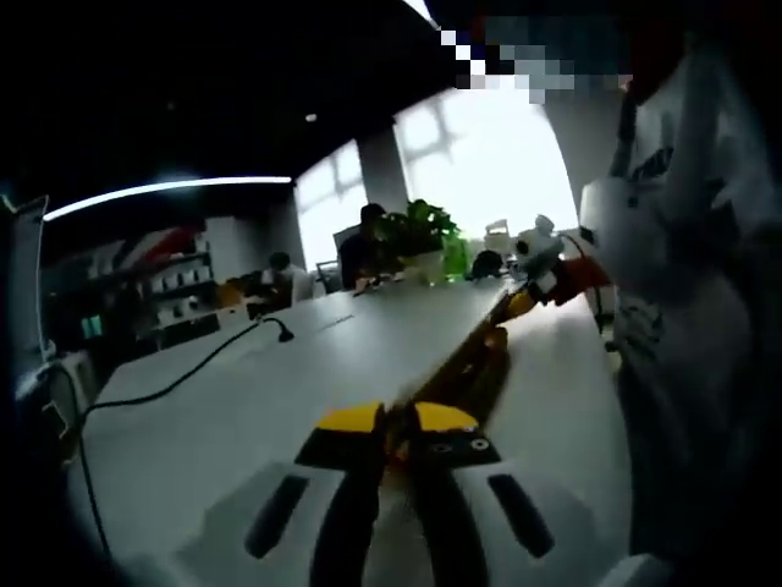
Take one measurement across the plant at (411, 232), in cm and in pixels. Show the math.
Real size ≈ 29.3 cm
Edge pixels: (387, 245), (448, 214)
Size in the image = √((448 − 387)² + (245 − 214)²) = 68 px
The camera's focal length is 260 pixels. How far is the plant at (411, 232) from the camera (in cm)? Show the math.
Distance = focal length × real size ÷ size in the image = 260 × 29.3 ÷ 68 = 112.0 cm
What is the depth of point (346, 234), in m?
3.062
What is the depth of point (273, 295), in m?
2.782
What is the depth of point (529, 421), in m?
0.157
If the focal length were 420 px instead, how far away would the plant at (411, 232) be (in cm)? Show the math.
Distance = focal length × real size ÷ size in the image = 420 × 29.3 ÷ 68 = 181.0 cm
